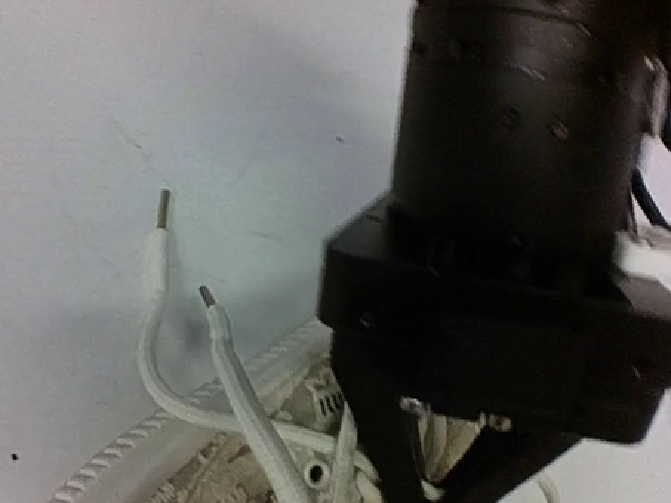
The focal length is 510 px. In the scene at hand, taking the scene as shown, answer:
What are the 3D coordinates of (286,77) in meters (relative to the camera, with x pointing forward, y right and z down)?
(0.272, -0.026, -0.097)

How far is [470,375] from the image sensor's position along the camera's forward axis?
0.258 feet

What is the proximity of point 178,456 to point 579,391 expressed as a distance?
92 millimetres

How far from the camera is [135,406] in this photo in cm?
15.2

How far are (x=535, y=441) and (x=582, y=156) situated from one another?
0.069 m

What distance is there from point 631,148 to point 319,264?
15.5 centimetres

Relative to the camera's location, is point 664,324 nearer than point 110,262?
Yes

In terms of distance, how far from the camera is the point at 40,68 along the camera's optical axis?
17.8cm

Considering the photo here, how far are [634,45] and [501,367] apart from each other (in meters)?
0.070

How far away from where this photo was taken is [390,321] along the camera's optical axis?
7.9 centimetres

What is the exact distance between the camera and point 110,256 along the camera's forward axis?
0.168m

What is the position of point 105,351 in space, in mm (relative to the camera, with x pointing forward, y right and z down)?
(153, -75, 32)

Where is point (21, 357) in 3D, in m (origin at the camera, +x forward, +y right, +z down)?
(0.135, -0.097, 0.031)

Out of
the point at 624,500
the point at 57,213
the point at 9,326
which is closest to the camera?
the point at 9,326

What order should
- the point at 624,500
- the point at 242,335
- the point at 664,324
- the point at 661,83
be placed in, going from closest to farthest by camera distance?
the point at 664,324 → the point at 661,83 → the point at 242,335 → the point at 624,500

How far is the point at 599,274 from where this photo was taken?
9.1 centimetres

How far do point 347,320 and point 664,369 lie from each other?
0.054 m

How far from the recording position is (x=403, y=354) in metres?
0.082

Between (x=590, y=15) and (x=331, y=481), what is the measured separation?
0.408 feet

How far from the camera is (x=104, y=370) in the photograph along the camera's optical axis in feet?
0.493

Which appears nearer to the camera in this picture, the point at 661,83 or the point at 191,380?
the point at 661,83

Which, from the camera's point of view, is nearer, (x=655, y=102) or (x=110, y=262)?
(x=655, y=102)

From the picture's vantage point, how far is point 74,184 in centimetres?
17.0
